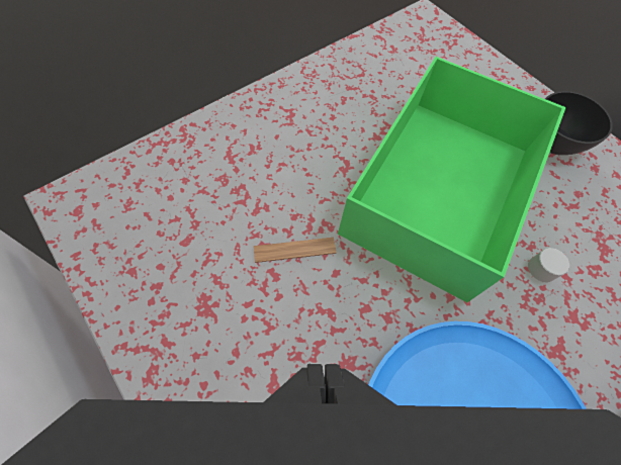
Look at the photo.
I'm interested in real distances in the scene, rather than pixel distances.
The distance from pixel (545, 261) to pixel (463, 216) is 0.105 metres.
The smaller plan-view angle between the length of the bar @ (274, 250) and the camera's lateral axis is 8°.
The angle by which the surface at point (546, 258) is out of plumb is 89°.
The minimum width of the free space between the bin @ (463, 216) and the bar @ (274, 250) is 0.008 metres.
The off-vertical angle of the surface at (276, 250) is 90°.
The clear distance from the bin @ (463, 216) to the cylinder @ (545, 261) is 0.048 metres.
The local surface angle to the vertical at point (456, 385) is 90°.
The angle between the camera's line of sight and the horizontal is 64°.
